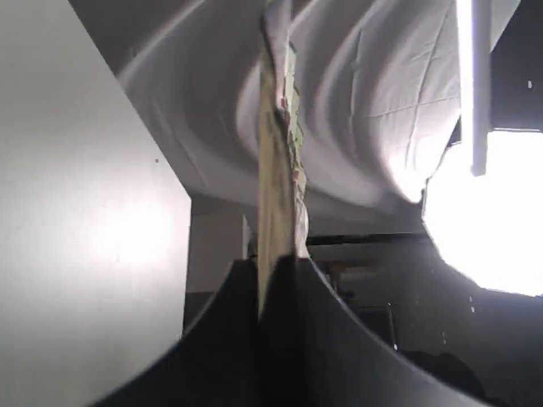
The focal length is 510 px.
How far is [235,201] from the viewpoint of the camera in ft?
8.00

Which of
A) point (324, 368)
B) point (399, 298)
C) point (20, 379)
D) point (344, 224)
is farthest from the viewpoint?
point (399, 298)

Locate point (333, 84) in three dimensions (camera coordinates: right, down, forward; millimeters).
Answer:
(224, -430, 1822)

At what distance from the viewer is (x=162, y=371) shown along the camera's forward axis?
0.07 meters

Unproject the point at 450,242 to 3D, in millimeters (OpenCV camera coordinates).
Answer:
(891, 191, 2582)

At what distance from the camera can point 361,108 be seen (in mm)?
1976

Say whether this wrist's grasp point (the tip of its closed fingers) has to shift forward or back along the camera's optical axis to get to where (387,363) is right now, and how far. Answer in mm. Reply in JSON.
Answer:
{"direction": "back", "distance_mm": 49}

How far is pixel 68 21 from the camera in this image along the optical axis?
499 millimetres

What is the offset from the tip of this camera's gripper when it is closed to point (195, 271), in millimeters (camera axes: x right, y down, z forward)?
(-343, 282, 2191)

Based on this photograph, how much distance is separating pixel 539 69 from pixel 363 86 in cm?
255.3

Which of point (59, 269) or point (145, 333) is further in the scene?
point (145, 333)

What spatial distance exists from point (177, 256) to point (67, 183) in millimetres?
354

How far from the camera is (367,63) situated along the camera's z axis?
173.4 centimetres

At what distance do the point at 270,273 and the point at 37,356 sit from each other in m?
0.37

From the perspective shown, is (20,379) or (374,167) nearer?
(20,379)

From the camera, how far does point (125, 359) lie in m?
0.58

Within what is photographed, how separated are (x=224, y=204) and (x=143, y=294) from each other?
1805 mm

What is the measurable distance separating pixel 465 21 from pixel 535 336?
4.96 meters

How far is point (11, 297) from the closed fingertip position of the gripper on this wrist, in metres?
0.32

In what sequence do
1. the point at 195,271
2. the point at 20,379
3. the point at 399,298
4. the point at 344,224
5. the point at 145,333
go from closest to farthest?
the point at 20,379 → the point at 145,333 → the point at 195,271 → the point at 344,224 → the point at 399,298

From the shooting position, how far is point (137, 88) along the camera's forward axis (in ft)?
5.46

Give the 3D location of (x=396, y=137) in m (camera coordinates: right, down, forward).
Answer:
(0.534, -0.283, 2.184)

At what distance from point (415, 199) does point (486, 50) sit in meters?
2.47

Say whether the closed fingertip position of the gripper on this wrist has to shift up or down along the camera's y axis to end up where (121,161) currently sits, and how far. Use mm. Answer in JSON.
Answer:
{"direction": "up", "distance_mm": 73}

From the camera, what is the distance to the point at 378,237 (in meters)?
3.06

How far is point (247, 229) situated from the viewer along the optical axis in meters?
2.50

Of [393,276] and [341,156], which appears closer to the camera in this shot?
[341,156]
